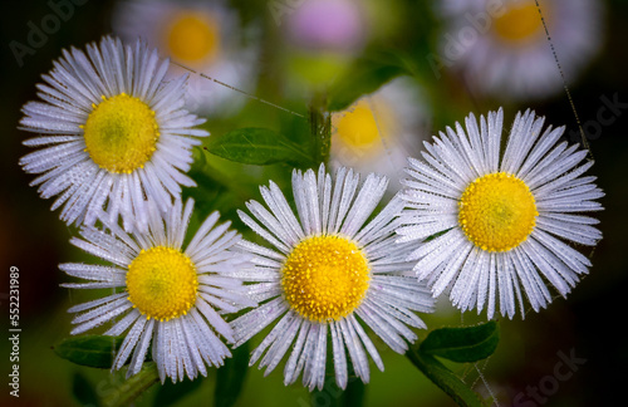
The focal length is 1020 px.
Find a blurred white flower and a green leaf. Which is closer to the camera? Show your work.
Blurred white flower: at (381, 131), depth ≈ 10.5 cm
Green leaf: at (256, 147), depth ≈ 8.2 cm
Depths: 8.2 < 10.5
Closer: green leaf
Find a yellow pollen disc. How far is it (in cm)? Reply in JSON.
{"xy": [325, 278], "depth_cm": 8.3}
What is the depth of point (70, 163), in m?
0.09
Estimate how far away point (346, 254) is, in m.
0.08
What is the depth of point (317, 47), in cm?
10.6
